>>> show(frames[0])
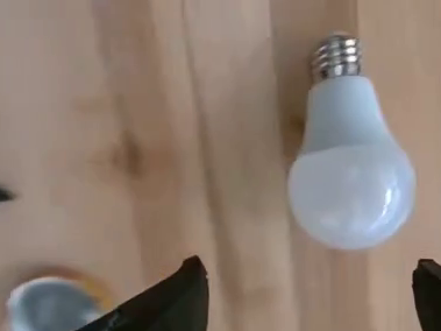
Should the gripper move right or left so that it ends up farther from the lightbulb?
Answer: Left.
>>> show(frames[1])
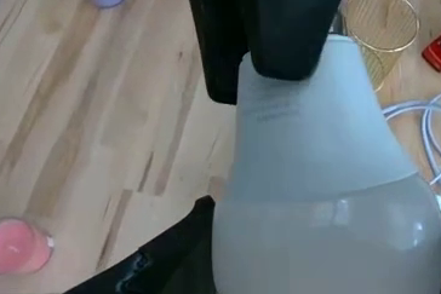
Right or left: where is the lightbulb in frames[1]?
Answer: Right.
